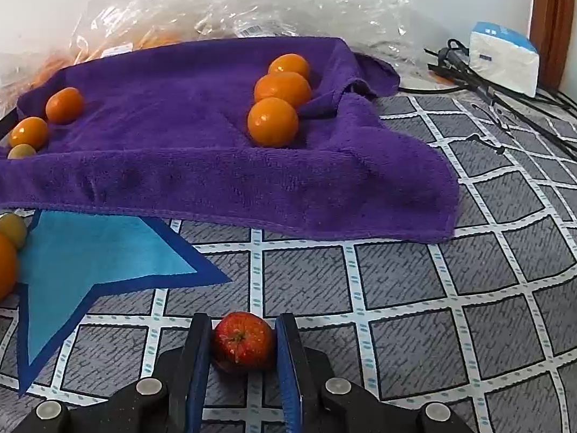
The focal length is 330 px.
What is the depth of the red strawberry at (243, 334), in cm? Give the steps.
True size ≈ 2.1 cm
Edge pixels: (243, 311), (243, 373)
Size in pixels = 373 - 311 = 62 px
Distance = focal length * true size / size in pixels = 330 * 2.1 / 62 = 11.2 cm
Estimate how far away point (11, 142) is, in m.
0.24
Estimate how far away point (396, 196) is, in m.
0.14
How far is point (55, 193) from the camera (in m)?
0.18
